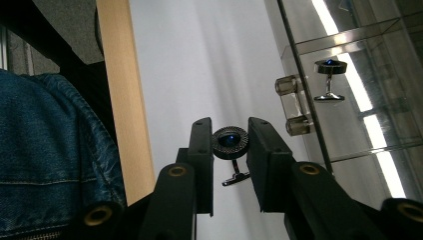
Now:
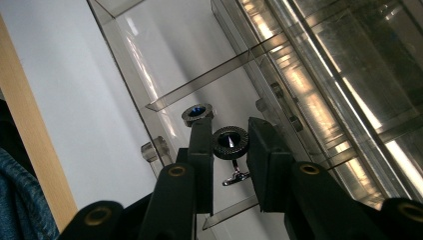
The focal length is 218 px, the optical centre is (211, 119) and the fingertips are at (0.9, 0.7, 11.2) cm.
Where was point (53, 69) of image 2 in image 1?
[161, 20]
